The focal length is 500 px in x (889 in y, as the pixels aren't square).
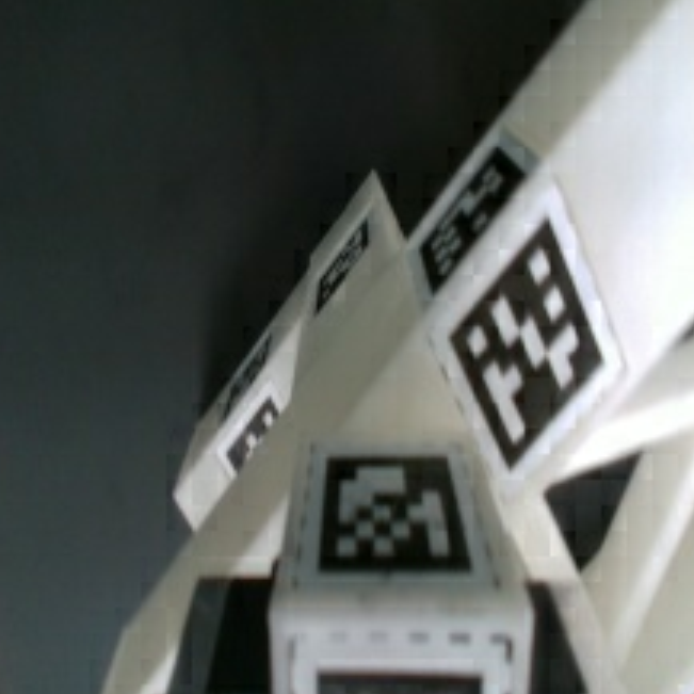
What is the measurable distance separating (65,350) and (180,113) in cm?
7.0

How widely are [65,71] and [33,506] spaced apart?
0.329 feet

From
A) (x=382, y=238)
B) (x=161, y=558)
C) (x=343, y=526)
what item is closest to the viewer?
(x=343, y=526)

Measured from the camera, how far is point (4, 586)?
21.5 cm

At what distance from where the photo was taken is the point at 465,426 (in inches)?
3.47

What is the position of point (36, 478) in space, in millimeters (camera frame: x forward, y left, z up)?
(205, 125, -30)

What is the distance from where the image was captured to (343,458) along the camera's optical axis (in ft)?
0.253

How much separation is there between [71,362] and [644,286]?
7.55 inches

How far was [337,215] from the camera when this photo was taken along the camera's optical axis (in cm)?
18.4

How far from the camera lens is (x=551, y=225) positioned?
0.081 m

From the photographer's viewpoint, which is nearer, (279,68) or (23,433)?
(279,68)

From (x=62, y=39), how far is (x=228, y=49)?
2.23 inches

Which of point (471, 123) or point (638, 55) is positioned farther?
point (471, 123)

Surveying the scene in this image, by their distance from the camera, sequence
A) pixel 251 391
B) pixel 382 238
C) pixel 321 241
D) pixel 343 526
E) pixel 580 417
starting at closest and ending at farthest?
pixel 343 526
pixel 580 417
pixel 382 238
pixel 251 391
pixel 321 241

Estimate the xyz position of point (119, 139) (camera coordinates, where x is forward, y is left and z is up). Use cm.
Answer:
(18.1, 8.1, 4.2)

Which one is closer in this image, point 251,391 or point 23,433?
point 251,391

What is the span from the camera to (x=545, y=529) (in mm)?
102

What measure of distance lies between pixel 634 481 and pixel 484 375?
49mm

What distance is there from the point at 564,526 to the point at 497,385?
14.1 cm

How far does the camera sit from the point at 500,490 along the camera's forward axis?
0.091 metres

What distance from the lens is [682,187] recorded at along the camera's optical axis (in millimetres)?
80

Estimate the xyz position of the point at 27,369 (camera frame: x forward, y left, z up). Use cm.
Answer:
(19.6, 12.3, -0.5)

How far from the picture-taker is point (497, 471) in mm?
90
